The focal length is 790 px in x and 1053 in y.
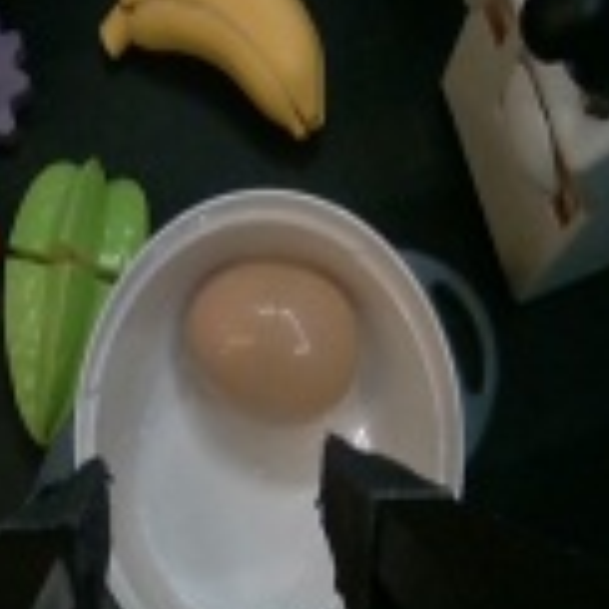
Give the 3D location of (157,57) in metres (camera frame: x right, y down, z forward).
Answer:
(-0.057, -0.071, 0.304)

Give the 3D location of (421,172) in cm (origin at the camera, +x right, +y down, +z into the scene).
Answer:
(4.2, -3.6, 30.3)

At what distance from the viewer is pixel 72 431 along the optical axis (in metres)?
0.232

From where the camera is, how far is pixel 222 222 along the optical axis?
241mm

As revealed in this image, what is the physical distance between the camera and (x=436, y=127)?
1.010ft

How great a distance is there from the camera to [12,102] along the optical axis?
287 millimetres

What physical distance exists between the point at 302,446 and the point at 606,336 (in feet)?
0.365

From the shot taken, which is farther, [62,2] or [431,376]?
[62,2]

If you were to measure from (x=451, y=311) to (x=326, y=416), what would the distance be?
5.1 cm

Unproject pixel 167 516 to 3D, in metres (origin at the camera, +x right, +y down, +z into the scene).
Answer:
(-0.047, 0.054, 0.263)

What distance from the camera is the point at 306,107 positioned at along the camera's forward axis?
0.286 metres

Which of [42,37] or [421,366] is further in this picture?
[42,37]

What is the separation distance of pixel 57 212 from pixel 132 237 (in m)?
0.025

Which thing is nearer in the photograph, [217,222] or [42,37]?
[217,222]

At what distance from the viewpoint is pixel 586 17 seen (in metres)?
0.154

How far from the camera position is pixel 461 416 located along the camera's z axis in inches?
9.22

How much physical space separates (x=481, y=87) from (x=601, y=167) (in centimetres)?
7.9

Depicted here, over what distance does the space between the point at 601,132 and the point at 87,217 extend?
150 millimetres

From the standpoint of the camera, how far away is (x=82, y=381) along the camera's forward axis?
226mm

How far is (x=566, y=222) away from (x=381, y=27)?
0.105m

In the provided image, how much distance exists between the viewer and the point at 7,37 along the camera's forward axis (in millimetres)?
291
